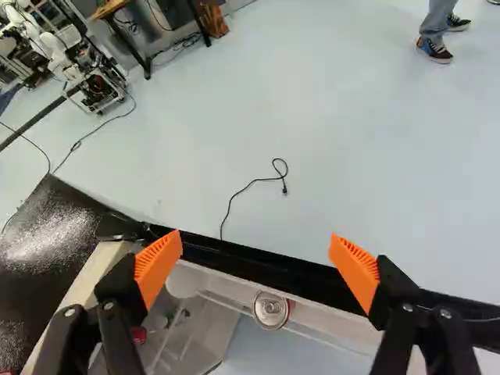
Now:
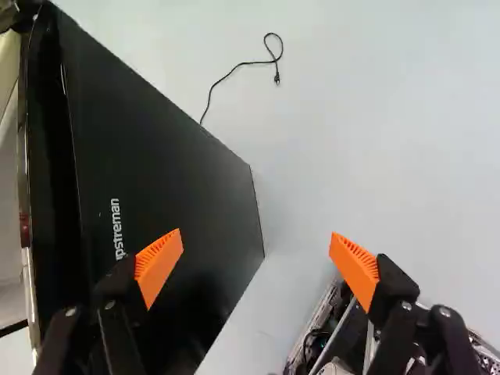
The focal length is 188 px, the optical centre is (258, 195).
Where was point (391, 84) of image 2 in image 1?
[383, 192]
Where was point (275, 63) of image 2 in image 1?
[282, 179]
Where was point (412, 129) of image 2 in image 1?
[413, 230]
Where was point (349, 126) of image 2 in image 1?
[354, 228]
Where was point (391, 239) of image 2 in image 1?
hidden
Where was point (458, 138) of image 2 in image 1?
[460, 237]
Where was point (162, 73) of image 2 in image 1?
[192, 187]
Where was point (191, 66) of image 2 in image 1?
[216, 182]
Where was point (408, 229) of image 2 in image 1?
hidden
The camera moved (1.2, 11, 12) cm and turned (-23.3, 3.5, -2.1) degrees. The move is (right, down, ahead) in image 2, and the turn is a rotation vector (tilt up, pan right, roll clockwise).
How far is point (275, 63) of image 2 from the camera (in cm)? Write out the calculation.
Same point in image 1: (282, 179)
Lens distortion: small
With the camera's turn undone = (282, 179) rotated by (23.3, -3.5, 2.1) degrees = (275, 96)
Disparity in y = 96 - 63 = 33 px
Pixels from centre = 96 - 195 = -99 px
Depth = (focal length * move down - pixels from centre * move ahead) / disparity = (188 * 11 - (-99) * 12) / 33 = (2068 - (-1188)) / 33 = 3256 / 33 = 98.7 cm
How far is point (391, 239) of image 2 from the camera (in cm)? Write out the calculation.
Same point in image 1: hidden, so can't triangulate
Estimated depth ≈ 82.0 cm
